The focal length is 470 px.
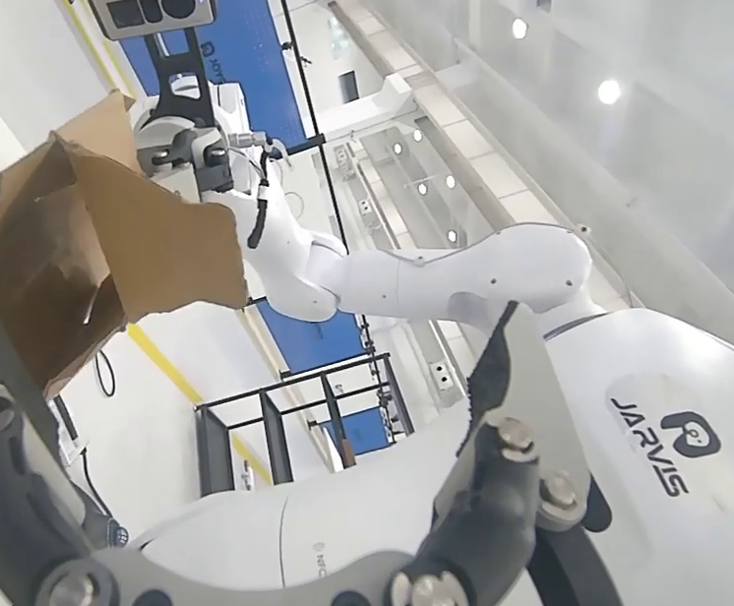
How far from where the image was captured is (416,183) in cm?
658.4

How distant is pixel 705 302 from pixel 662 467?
5059 millimetres

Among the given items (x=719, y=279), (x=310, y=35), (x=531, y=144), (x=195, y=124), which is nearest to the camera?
(x=195, y=124)

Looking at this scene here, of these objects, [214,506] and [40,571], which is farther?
[214,506]

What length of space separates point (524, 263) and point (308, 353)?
12.949 ft

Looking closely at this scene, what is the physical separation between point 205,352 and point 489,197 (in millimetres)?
4057

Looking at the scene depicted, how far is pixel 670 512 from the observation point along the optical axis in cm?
33.6

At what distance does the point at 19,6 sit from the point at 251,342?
10.803 ft

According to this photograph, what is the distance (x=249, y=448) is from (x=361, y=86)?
5.474m

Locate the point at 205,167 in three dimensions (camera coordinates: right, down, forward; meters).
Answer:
(-0.086, -0.073, 0.240)

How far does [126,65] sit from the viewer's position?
2.652m

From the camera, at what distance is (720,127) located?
4.001 metres

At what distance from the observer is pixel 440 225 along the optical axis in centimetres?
646.8

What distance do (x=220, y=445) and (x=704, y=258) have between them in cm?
434.8

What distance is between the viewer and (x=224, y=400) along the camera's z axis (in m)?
2.682

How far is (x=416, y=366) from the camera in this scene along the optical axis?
551.1 centimetres

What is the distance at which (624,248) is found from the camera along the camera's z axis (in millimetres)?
5143

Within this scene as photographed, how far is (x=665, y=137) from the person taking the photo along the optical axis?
4.419 meters

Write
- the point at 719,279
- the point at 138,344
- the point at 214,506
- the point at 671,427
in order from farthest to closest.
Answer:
the point at 719,279, the point at 138,344, the point at 214,506, the point at 671,427

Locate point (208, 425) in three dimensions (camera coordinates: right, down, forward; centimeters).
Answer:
(-86.7, 68.5, 251.8)

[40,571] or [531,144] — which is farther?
[531,144]

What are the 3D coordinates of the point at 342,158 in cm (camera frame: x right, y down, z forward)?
(-32.5, -201.9, 662.5)

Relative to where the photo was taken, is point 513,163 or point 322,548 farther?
point 513,163
